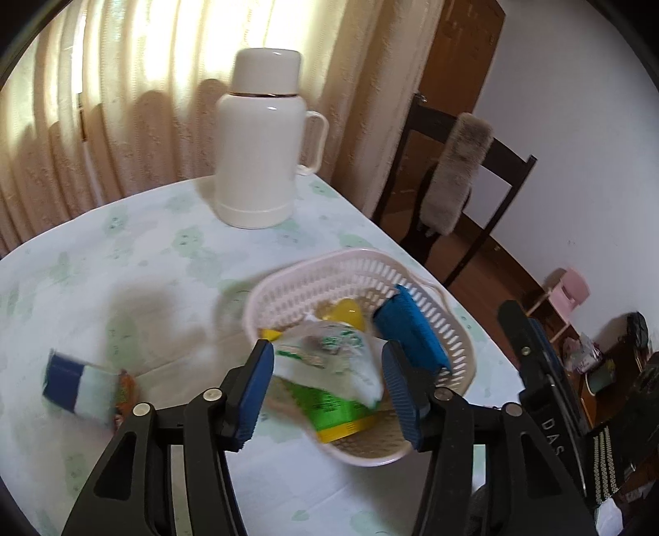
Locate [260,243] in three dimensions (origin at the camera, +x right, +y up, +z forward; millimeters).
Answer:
(-91, 48, 328)

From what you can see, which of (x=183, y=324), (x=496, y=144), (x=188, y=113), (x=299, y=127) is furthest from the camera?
(x=188, y=113)

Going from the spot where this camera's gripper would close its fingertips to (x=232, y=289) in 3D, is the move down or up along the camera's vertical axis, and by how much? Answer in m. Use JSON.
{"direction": "up", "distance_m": 0.023}

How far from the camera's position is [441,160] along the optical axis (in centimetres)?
59.3

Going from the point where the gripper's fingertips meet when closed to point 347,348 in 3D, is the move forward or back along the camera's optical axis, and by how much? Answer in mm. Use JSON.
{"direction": "forward", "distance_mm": 21}

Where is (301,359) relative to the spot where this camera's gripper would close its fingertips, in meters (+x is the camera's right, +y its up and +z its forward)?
(-0.016, -0.014, 0.017)

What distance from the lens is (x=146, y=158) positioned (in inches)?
24.23

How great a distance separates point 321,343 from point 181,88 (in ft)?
2.601

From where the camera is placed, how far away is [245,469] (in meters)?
0.153

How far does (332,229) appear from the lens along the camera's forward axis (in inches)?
14.84

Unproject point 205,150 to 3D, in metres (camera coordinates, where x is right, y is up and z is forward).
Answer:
(-0.432, 0.449, 0.730)

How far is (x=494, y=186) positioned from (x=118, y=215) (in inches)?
89.15

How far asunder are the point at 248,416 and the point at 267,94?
0.299 m

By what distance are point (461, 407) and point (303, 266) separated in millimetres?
169

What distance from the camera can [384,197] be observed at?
822mm

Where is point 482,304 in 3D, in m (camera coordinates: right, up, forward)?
(1.061, -0.174, 1.507)

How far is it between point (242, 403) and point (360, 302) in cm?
20.8

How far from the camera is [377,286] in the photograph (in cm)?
26.1

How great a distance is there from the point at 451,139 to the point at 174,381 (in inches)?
30.17

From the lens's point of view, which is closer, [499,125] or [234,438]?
[234,438]

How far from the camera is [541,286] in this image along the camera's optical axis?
1546 millimetres

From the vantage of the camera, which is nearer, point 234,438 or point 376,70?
point 234,438

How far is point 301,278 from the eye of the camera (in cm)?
21.8

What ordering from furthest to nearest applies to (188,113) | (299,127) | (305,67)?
1. (305,67)
2. (188,113)
3. (299,127)

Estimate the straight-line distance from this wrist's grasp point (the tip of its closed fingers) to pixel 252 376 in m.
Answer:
0.053

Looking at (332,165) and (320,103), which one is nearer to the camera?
(320,103)

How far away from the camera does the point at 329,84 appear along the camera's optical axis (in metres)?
0.758
